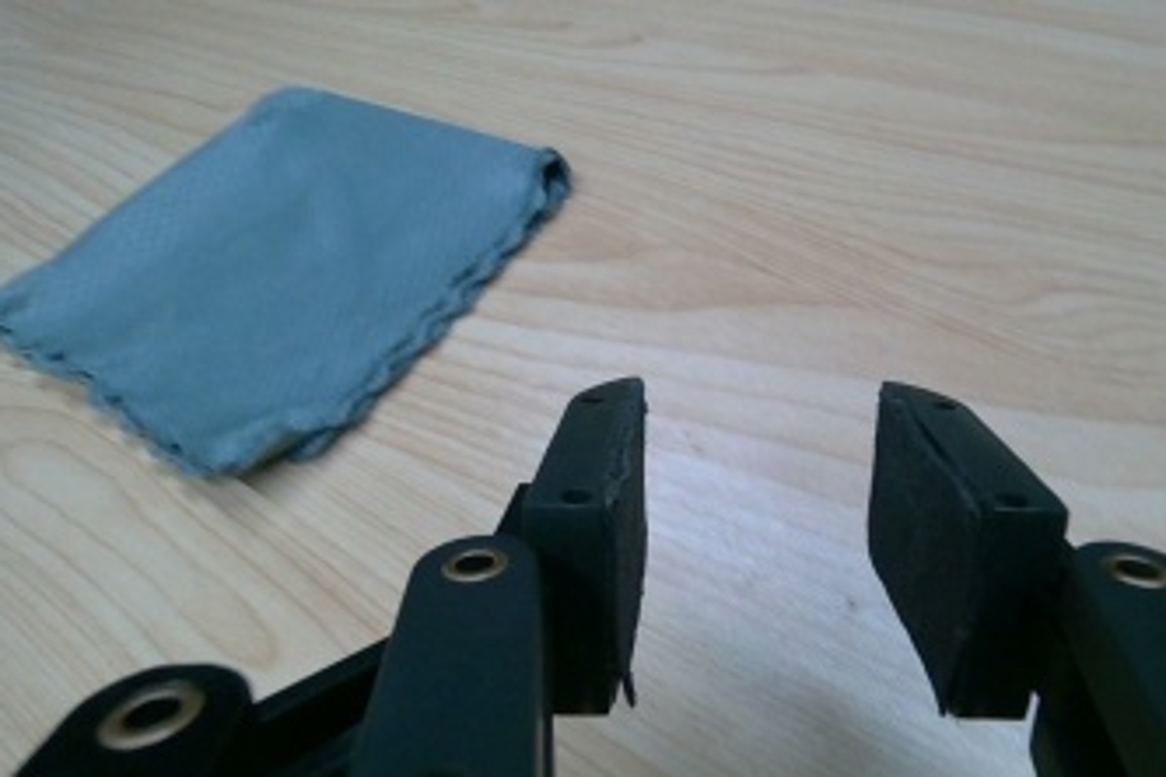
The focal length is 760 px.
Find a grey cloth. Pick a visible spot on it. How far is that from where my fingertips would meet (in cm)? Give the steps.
Where the fingertips would meet: pixel (759, 464), depth ≈ 11.2 cm
Grey cloth: pixel (239, 306), depth ≈ 20.5 cm
Ahead = object depth - fingertip depth = 20.5 - 11.2 = 9.3 cm
Right of the fingertips ≈ -13.3 cm
Down from the fingertips ≈ -3.7 cm
Total distance = √(ahead² + right² + down²) = √(9.3² + (-13.3)² + (-3.7)²) = 16.6 cm
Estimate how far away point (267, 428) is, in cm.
17.4
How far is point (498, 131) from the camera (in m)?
0.25
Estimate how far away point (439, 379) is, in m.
0.18
